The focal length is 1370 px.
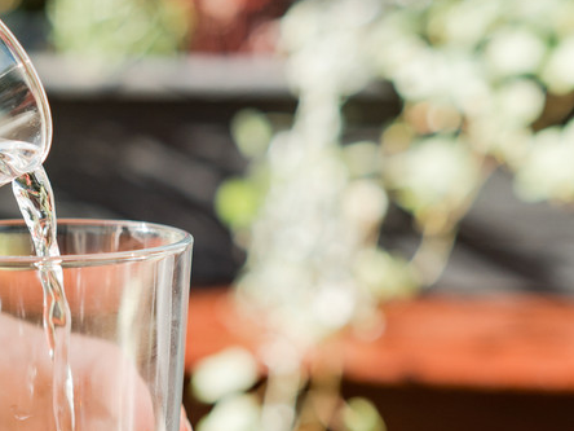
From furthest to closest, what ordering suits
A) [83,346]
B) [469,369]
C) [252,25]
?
[252,25], [469,369], [83,346]

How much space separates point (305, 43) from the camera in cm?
160

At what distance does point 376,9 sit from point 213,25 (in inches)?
9.9

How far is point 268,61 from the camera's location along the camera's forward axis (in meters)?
1.71

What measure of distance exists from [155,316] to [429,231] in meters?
1.07

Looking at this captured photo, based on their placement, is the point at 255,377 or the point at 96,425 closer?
the point at 96,425

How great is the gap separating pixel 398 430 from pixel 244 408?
17cm

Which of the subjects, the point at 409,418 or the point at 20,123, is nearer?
the point at 20,123

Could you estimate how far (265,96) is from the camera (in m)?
1.59

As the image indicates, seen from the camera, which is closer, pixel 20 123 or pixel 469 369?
pixel 20 123

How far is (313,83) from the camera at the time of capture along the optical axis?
5.14ft

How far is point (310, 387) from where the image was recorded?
1.53 m

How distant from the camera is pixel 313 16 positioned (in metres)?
1.62

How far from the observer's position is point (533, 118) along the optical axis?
5.09 feet

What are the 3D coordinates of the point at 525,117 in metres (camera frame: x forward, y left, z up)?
(1.54, -0.26, 0.11)

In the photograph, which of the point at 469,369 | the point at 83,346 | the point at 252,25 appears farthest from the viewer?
the point at 252,25

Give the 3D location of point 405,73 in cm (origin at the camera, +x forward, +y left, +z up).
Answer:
(157, -13, 16)

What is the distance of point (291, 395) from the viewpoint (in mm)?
1512

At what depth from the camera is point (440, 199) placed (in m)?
1.54

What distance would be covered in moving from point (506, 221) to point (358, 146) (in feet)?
0.60

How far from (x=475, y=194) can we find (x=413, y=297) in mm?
136

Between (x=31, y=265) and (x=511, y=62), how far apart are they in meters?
1.14

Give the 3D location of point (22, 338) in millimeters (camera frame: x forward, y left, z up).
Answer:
(497, 97, -45)
